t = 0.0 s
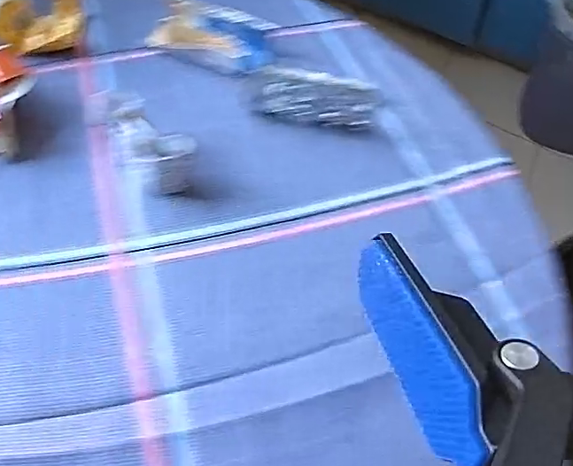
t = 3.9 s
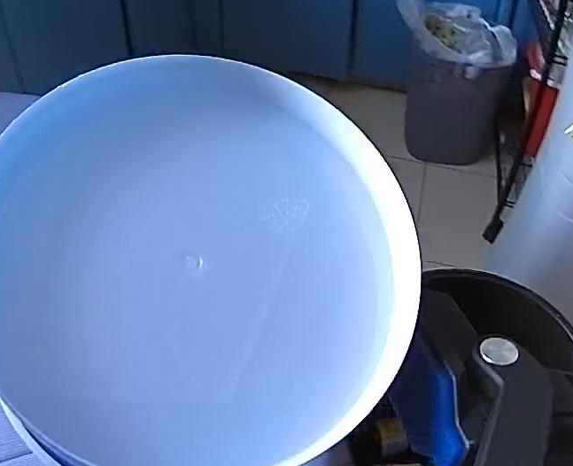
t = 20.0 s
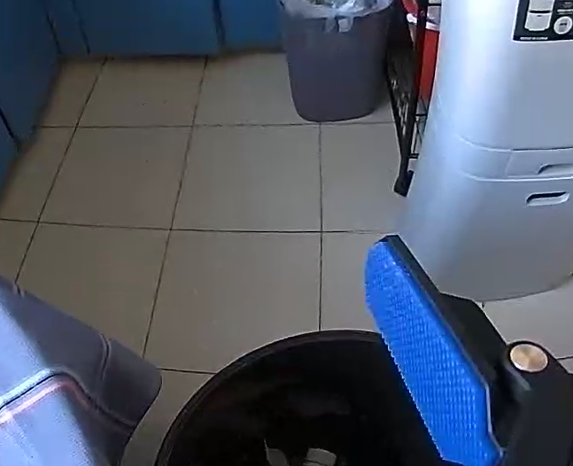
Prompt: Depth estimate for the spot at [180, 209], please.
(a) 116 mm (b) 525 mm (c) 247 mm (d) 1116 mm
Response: (d) 1116 mm

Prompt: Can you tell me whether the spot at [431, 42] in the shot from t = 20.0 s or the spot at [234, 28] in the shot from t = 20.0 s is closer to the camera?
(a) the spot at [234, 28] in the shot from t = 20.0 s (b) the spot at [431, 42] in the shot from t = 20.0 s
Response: (b) the spot at [431, 42] in the shot from t = 20.0 s

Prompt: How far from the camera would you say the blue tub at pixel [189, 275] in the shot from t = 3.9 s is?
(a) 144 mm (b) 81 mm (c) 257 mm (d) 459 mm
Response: (b) 81 mm

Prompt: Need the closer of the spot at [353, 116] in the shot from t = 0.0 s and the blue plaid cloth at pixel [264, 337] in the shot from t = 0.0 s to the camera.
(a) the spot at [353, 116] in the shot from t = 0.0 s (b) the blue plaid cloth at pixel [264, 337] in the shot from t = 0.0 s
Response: (b) the blue plaid cloth at pixel [264, 337] in the shot from t = 0.0 s

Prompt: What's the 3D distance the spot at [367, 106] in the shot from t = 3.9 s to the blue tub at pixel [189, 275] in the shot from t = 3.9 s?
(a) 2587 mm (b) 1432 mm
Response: (b) 1432 mm

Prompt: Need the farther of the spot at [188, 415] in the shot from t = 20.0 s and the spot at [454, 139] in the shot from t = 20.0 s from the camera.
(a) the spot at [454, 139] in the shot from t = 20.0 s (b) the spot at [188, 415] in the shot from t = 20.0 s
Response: (a) the spot at [454, 139] in the shot from t = 20.0 s

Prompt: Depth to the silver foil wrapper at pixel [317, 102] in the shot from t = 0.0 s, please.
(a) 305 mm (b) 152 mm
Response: (a) 305 mm

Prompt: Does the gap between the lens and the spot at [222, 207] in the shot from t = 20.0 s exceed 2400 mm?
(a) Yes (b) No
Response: (b) No

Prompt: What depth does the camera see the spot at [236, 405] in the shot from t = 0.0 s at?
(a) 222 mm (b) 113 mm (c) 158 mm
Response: (a) 222 mm

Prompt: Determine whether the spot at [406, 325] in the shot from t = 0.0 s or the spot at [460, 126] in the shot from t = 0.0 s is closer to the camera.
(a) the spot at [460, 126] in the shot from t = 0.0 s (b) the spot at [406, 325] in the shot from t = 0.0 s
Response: (b) the spot at [406, 325] in the shot from t = 0.0 s

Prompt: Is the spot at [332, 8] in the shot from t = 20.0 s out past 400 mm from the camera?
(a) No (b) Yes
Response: (b) Yes

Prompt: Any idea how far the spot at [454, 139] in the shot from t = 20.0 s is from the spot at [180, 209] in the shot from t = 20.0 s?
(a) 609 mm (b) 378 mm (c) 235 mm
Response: (a) 609 mm

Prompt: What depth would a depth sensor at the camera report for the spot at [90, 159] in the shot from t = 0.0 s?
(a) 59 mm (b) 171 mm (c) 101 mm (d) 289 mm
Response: (d) 289 mm

